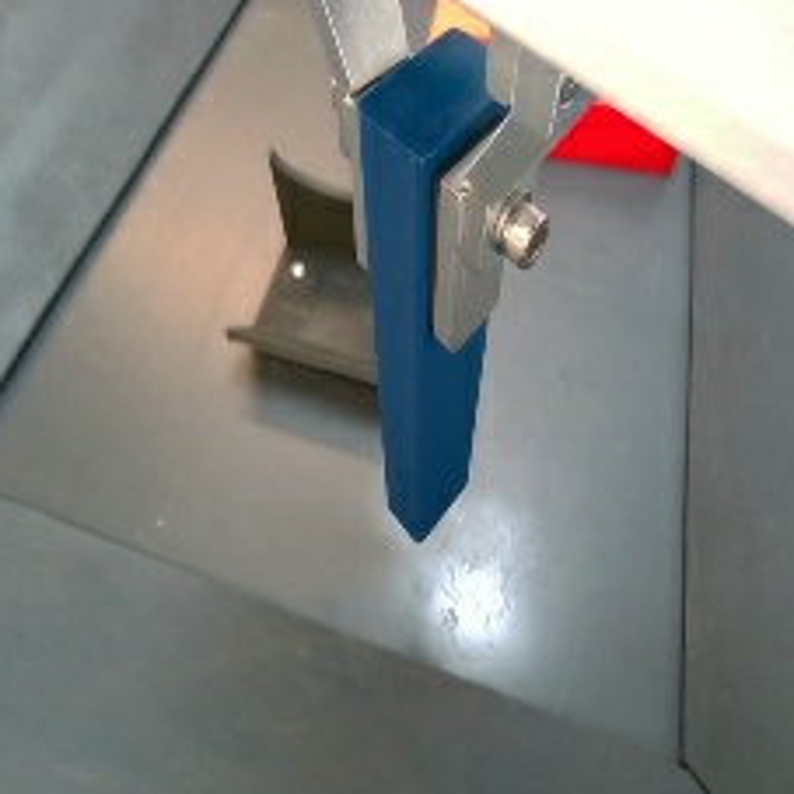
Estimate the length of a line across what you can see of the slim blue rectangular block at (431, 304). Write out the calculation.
Real size ≈ 15.0 cm
Endpoints: (431, 47), (431, 526)
Size in the image = 526 - 47 = 479 px
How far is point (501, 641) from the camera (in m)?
0.331
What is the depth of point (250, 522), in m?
0.369
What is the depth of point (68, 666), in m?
0.267
